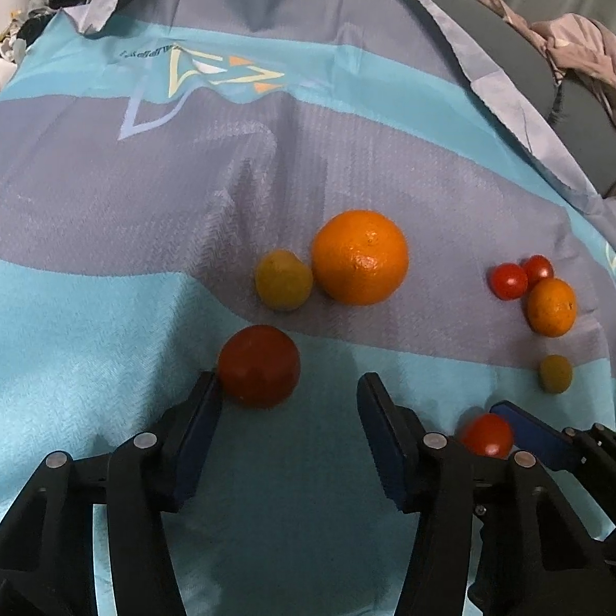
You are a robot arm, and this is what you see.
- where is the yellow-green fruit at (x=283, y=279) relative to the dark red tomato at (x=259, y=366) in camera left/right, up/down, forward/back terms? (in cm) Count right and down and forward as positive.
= [0.8, -3.2, 2.7]
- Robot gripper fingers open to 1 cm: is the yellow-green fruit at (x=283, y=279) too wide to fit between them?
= yes
